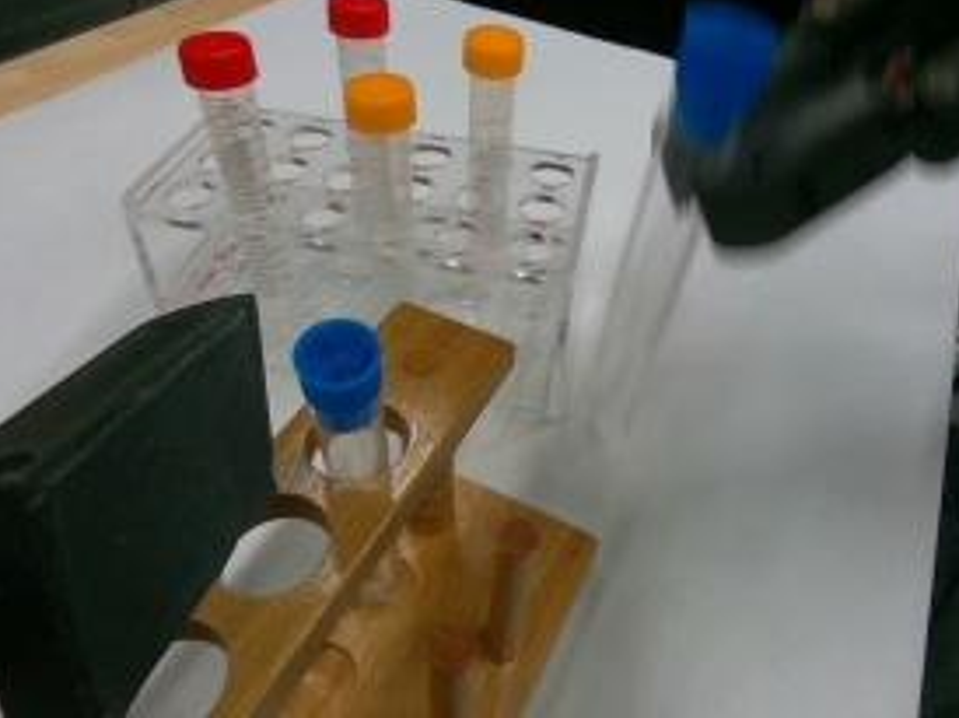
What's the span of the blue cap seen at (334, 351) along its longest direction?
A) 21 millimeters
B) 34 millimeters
A
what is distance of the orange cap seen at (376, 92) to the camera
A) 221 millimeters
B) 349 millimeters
A
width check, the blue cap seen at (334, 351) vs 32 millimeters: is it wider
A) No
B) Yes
A
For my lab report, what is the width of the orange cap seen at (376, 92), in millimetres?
20 millimeters
